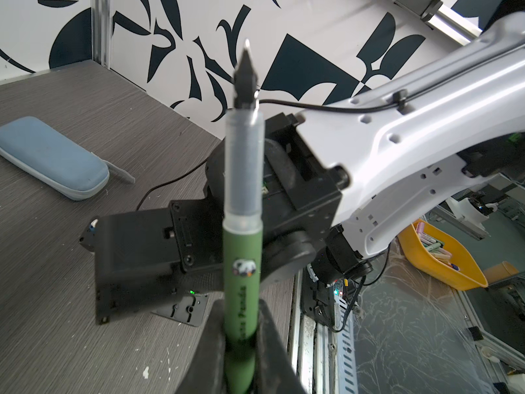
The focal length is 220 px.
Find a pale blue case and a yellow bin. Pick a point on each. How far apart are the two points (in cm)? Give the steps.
Pale blue case: at (25, 141), depth ≈ 34.9 cm
Yellow bin: at (464, 279), depth ≈ 62.8 cm
Gap in the image plane ≈ 103.8 cm
Depth gap = 62.8 − 34.9 = 27.9 cm
Straight-line distance = √(gap in the image plane² + depth gap²) = √(103.8² + 27.9²) = 107.5 cm
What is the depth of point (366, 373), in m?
0.39
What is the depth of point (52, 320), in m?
0.27
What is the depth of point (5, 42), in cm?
45.2
